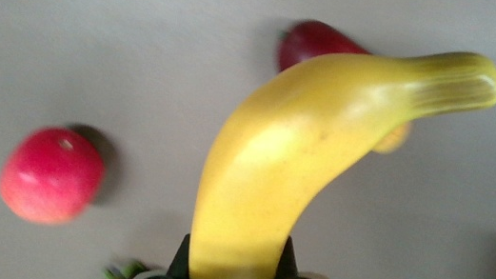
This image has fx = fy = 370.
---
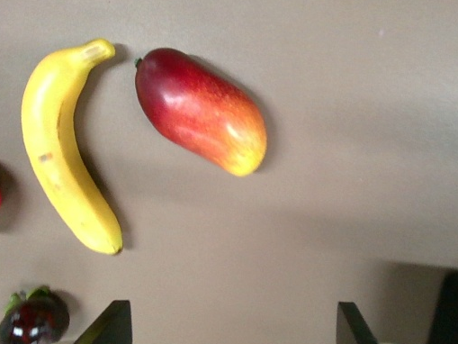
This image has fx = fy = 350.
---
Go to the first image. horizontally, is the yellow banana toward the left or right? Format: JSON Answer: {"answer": "right"}
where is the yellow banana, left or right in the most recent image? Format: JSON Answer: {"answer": "left"}
